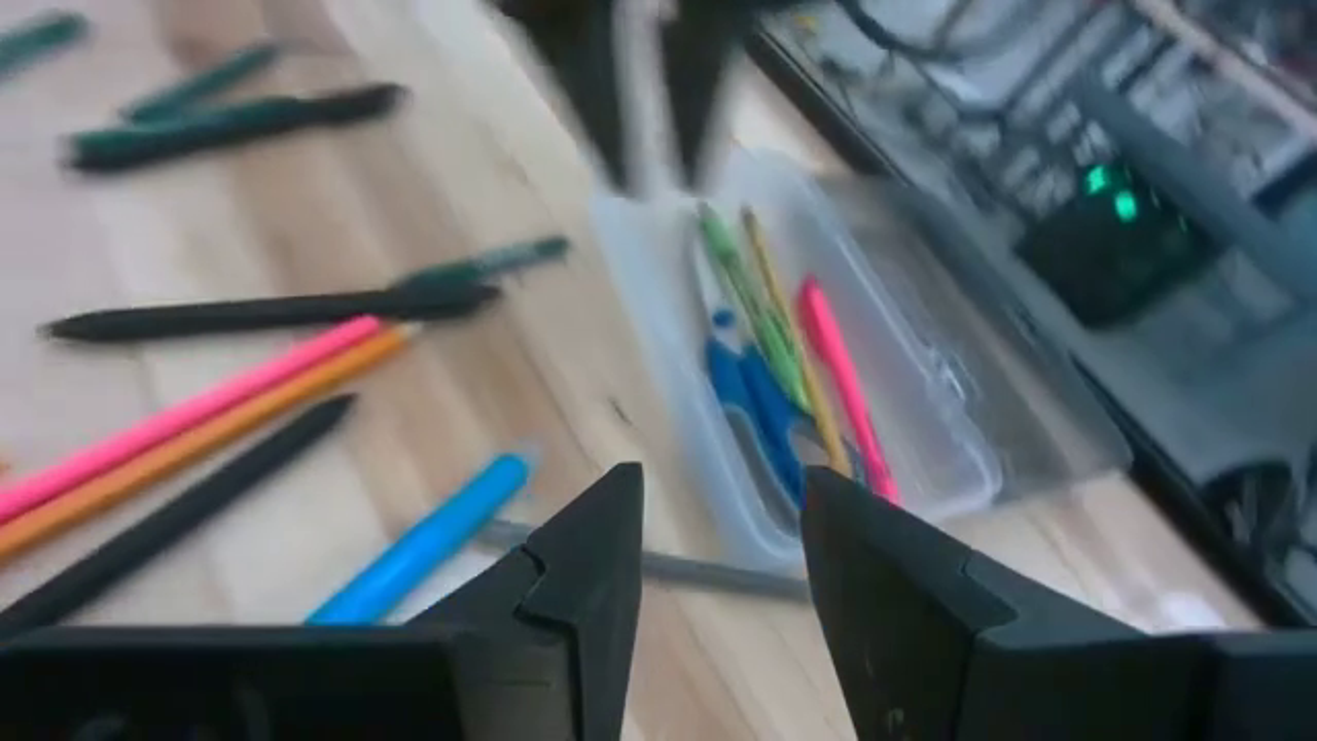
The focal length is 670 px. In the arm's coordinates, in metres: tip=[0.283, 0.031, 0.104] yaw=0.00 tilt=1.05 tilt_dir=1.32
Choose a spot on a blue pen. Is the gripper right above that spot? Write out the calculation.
Blue pen: pixel (441, 534)
Spot straight below the gripper: (524, 661)
Gap right in the picture ≈ -0.033 m
Gap up in the picture ≈ 0.032 m
Picture right, in the arm's axes = (cos(yaw), sin(yaw)) = (cos(0.00), sin(0.00)) = (1.000, 0.000)
Picture up, in the arm's axes = (-sin(yaw), cos(yaw)) = (0.000, 1.000)
Move = gap right × picture right + gap up × picture up = -0.033 × (1.000, 0.000) + 0.032 × (0.000, 1.000) = (-0.033, 0.032) m
New position = tip + move = (0.283, 0.031) + (-0.033, 0.032) = (0.250, 0.063) m
Length of the move = √((-0.033)² + 0.032²) = 0.046 m
Lined up (within 0.02 m)? 0.046 ≥ 0.02, so no
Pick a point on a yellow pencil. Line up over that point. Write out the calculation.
Yellow pencil: pixel (826, 420)
Spot straight below the gripper: (524, 661)
Gap right in the picture ≈ 0.123 m
Gap up in the picture ≈ 0.114 m
Picture right, in the arm's axes = (cos(yaw), sin(yaw)) = (cos(0.00), sin(0.00)) = (1.000, 0.000)
Picture up, in the arm's axes = (-sin(yaw), cos(yaw)) = (0.000, 1.000)
Move = gap right × picture right + gap up × picture up = 0.123 × (1.000, 0.000) + 0.114 × (0.000, 1.000) = (0.123, 0.114) m
New position = tip + move = (0.283, 0.031) + (0.123, 0.114) = (0.406, 0.145) m
Length of the move = √(0.123² + 0.114²) = 0.168 m
Already lined up (within 0.02 m)? 0.168 ≥ 0.02, so no
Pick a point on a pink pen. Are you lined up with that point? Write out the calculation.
Pink pen: pixel (815, 307)
Spot straight below the gripper: (524, 661)
Gap right in the picture ≈ 0.128 m
Gap up in the picture ≈ 0.184 m
Picture right, in the arm's axes = (cos(yaw), sin(yaw)) = (cos(0.00), sin(0.00)) = (1.000, 0.000)
Picture up, in the arm's axes = (-sin(yaw), cos(yaw)) = (0.000, 1.000)
Move = gap right × picture right + gap up × picture up = 0.128 × (1.000, 0.000) + 0.184 × (0.000, 1.000) = (0.128, 0.184) m
New position = tip + move = (0.283, 0.031) + (0.128, 0.184) = (0.411, 0.215) m
Length of the move = √(0.128² + 0.184²) = 0.224 m
Lined up (within 0.02 m)? 0.224 ≥ 0.02, so no
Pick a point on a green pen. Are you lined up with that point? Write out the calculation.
Green pen: pixel (766, 322)
Spot straight below the gripper: (524, 661)
Gap right in the picture ≈ 0.098 m
Gap up in the picture ≈ 0.166 m
Picture right, in the arm's axes = (cos(yaw), sin(yaw)) = (cos(0.00), sin(0.00)) = (1.000, 0.000)
Picture up, in the arm's axes = (-sin(yaw), cos(yaw)) = (0.000, 1.000)
Move = gap right × picture right + gap up × picture up = 0.098 × (1.000, 0.000) + 0.166 × (0.000, 1.000) = (0.098, 0.166) m
New position = tip + move = (0.283, 0.031) + (0.098, 0.166) = (0.381, 0.197) m
Length of the move = √(0.098² + 0.166²) = 0.193 m
Lined up (within 0.02 m)? 0.193 ≥ 0.02, so no
